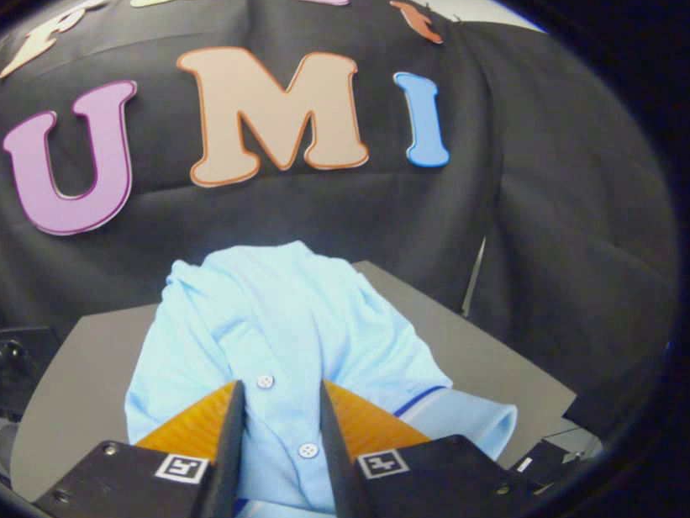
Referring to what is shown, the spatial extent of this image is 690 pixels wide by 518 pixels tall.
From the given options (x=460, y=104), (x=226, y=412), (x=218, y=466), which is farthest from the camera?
(x=460, y=104)

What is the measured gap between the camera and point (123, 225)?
13.83 inches

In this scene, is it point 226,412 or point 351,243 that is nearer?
point 226,412

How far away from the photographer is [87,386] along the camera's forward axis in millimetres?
118

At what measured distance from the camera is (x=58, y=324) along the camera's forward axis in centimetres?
30.9

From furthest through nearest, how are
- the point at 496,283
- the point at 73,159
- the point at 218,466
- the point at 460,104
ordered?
1. the point at 496,283
2. the point at 460,104
3. the point at 73,159
4. the point at 218,466

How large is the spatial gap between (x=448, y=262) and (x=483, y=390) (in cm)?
67.7

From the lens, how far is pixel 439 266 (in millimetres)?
767

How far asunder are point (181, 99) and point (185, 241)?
0.29 metres

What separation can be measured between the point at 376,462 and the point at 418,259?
0.67 meters

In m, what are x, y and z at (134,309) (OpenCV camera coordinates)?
(-0.232, 0.063, 0.236)

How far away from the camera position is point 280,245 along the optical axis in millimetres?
501

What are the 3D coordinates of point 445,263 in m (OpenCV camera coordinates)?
(0.297, 0.011, 0.777)

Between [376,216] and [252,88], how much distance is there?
38.0cm

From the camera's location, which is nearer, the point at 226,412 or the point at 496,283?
the point at 226,412

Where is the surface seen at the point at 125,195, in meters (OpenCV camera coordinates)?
(-0.348, -0.132, 0.335)

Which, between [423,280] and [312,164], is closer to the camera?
[312,164]

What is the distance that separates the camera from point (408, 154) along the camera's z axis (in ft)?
1.88

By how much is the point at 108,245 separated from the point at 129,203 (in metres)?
0.10

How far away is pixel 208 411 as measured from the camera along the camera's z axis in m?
0.09

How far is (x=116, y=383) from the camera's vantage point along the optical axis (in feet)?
0.43

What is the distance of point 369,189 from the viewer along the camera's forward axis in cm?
55.3

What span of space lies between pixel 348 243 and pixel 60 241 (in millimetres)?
581
